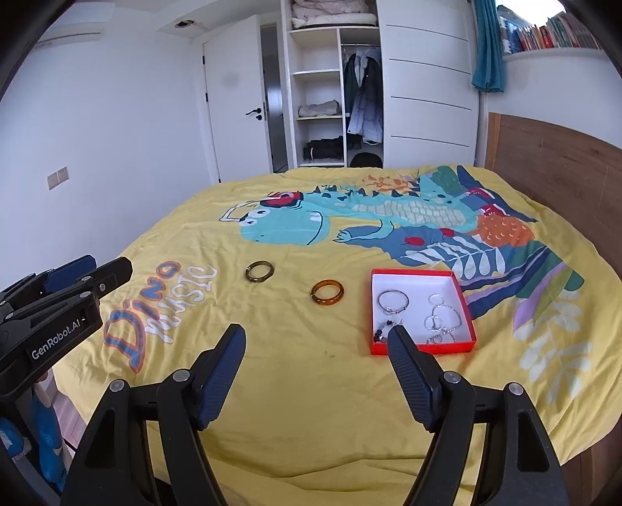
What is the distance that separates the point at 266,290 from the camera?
561mm

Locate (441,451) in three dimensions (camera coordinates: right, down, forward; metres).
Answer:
(0.034, 0.050, 0.043)

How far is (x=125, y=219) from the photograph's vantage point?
1409 millimetres

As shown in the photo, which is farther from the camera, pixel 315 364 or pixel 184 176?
pixel 184 176

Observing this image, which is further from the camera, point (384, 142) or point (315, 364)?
point (384, 142)

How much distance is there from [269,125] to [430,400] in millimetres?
2183

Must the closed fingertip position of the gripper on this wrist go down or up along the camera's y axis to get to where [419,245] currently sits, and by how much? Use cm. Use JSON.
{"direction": "up", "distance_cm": 9.7}

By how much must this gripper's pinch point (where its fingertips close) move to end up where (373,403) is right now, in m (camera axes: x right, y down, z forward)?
(0.088, 0.178, 0.193)

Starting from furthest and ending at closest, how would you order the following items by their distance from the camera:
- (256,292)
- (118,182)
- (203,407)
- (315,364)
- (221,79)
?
1. (221,79)
2. (118,182)
3. (256,292)
4. (315,364)
5. (203,407)

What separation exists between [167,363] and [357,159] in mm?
2017

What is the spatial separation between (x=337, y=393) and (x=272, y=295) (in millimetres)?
281

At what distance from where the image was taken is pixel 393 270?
20.96 inches

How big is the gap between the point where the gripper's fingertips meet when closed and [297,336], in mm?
337

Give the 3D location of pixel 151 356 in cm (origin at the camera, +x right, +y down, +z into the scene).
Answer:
(-34.6, 19.0, 38.7)

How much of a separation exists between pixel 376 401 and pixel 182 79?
2.835 m

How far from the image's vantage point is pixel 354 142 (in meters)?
1.629

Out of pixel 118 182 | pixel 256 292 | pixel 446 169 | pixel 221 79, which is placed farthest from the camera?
pixel 221 79

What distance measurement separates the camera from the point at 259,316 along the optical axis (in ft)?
1.631

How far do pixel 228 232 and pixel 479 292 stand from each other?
80.1 centimetres

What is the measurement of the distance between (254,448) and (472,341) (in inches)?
15.90

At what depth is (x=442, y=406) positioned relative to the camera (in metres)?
0.063

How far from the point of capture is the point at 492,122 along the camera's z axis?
1015mm

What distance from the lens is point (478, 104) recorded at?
115.6 cm

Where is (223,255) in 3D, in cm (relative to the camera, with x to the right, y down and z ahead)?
(-28.2, -2.9, 68.9)

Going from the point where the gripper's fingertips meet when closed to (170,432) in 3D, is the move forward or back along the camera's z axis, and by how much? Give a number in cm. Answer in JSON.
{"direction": "back", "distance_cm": 8.2}

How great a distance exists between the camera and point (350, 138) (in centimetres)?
160.6
